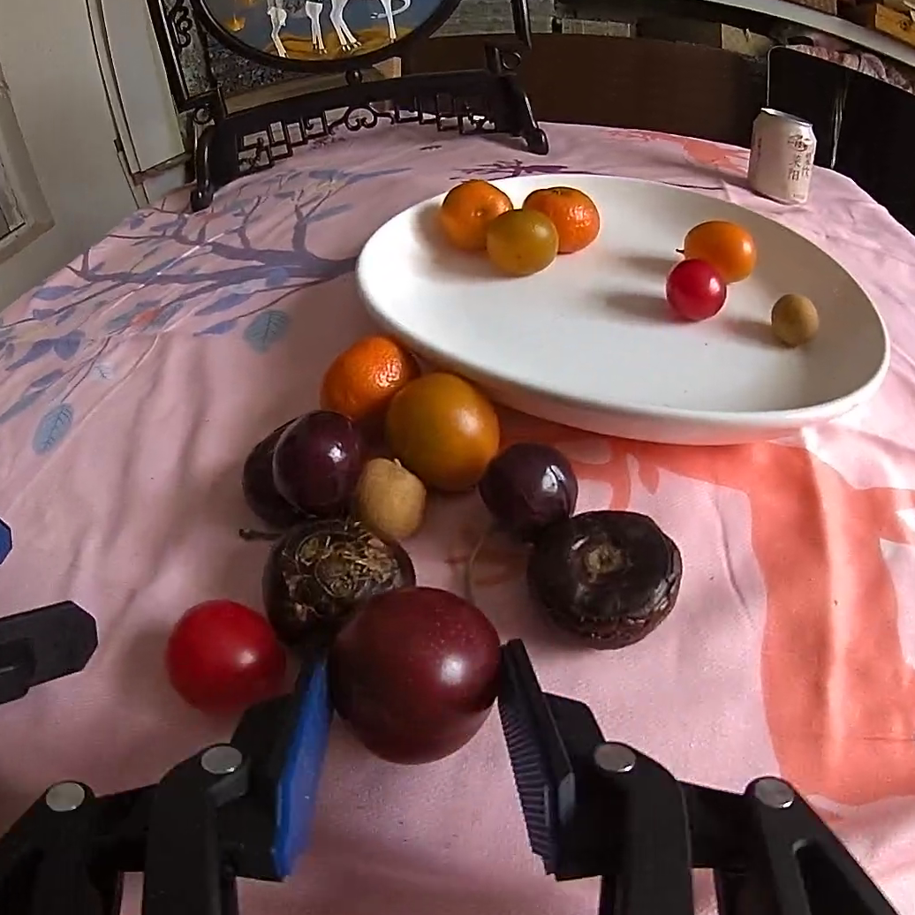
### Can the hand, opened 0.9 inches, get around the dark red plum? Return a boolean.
false

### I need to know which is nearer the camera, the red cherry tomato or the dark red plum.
The dark red plum is nearer the lens.

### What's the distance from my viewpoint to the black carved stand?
That's 19.1 inches.

